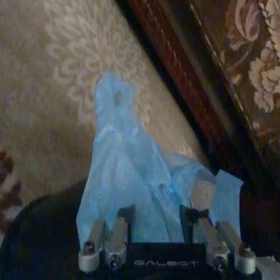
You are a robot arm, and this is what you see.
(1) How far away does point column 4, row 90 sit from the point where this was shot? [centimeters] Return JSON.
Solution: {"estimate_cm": 48.0}
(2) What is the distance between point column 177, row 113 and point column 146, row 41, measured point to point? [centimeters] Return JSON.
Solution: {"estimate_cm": 27.6}
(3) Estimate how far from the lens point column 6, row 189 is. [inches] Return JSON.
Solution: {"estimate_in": 17.0}
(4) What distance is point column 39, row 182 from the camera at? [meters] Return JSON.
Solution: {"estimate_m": 0.485}
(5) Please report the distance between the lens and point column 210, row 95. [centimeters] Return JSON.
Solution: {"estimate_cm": 96.4}
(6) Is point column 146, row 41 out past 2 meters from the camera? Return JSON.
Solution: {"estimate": false}
